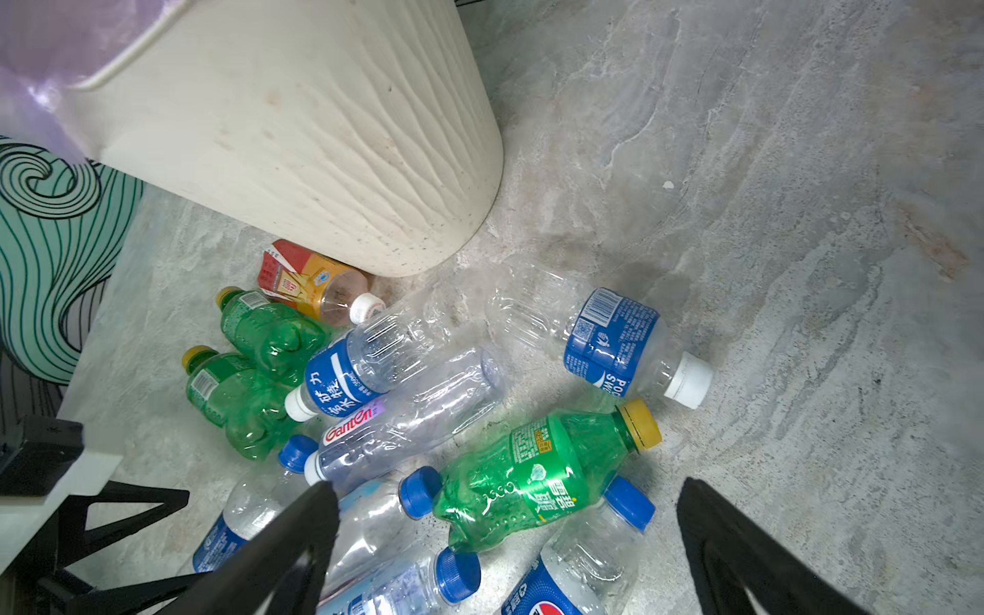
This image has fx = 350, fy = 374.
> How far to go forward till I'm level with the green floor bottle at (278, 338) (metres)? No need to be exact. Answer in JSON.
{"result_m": 0.22}
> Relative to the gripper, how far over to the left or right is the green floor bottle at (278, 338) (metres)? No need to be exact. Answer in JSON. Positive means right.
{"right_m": -0.21}
